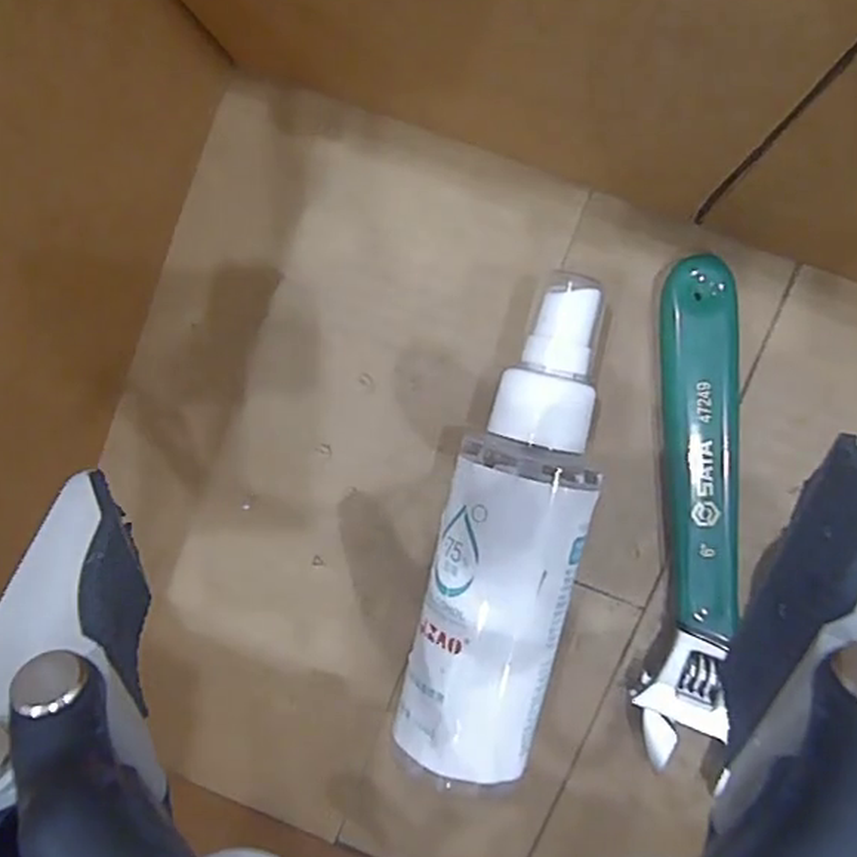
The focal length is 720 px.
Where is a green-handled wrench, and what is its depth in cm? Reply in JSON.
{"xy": [702, 293], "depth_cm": 19.4}
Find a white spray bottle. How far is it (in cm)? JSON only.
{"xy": [524, 493], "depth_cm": 17.6}
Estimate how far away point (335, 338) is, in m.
0.21
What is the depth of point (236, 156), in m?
0.21
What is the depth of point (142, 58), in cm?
17.6
